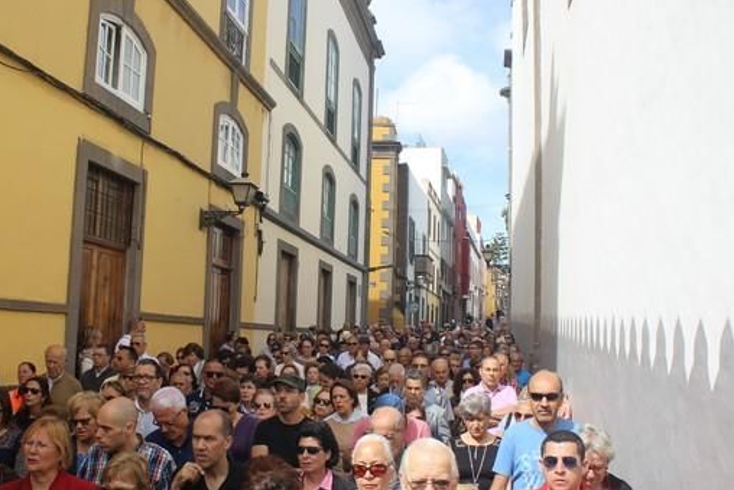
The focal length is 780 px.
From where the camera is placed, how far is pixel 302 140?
65.2 ft

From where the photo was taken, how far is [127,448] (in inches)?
178

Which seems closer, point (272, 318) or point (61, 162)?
point (61, 162)

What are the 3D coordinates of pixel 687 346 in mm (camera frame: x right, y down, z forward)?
(1520, 482, 3779)

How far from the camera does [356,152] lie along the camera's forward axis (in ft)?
90.4

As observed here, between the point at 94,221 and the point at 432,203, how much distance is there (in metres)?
47.5

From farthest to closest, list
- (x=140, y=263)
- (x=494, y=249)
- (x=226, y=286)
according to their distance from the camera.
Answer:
(x=494, y=249), (x=226, y=286), (x=140, y=263)

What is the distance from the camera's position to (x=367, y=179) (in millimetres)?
29432

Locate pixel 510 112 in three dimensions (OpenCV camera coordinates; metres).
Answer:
(5.88, -5.44, 32.45)

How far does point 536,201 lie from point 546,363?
13.5ft

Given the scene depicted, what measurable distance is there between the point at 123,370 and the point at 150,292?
3.86m

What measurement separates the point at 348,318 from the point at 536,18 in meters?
12.5

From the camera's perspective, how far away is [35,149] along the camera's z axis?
8483 mm

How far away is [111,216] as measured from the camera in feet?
34.8

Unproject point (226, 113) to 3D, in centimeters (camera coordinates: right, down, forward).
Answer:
(-263, -245, 1447)

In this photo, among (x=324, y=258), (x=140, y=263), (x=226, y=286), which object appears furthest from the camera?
(x=324, y=258)

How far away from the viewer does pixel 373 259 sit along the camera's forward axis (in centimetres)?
4228

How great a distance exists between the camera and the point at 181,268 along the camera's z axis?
1253 centimetres

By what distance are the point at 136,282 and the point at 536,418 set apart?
721cm

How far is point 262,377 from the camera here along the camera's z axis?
831 centimetres

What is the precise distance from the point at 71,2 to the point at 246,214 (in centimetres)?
674

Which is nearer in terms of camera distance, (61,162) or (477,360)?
(61,162)

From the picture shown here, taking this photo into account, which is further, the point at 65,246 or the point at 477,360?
the point at 477,360
